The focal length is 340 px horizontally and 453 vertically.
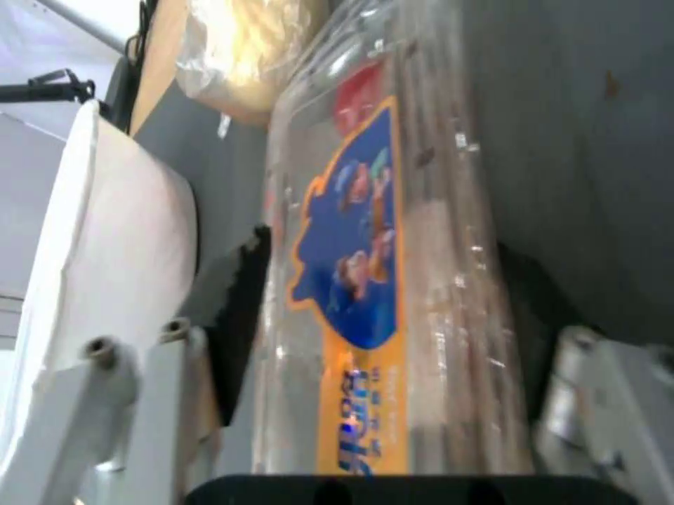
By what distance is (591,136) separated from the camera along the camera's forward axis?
0.105 m

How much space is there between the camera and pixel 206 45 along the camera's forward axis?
0.218 metres

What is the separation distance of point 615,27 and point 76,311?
29.0 centimetres

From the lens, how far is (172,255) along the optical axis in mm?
276

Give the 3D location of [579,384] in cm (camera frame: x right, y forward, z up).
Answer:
(5.9, 8.4, -2.5)

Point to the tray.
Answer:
(394, 280)

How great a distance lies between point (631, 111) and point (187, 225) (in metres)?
0.292

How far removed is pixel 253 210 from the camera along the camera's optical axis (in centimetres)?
23.6

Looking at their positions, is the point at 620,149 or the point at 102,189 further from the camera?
the point at 102,189

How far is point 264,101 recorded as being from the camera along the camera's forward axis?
220 millimetres

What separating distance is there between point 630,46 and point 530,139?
0.031m

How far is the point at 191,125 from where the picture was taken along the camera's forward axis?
359mm

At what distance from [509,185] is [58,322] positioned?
256mm

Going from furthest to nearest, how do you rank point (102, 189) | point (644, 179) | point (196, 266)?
point (196, 266) → point (102, 189) → point (644, 179)

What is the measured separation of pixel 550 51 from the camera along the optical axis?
0.389ft

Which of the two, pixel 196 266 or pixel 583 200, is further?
pixel 196 266

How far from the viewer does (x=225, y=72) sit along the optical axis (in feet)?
0.711

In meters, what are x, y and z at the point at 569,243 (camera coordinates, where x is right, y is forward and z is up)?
(0.071, 0.104, 0.002)
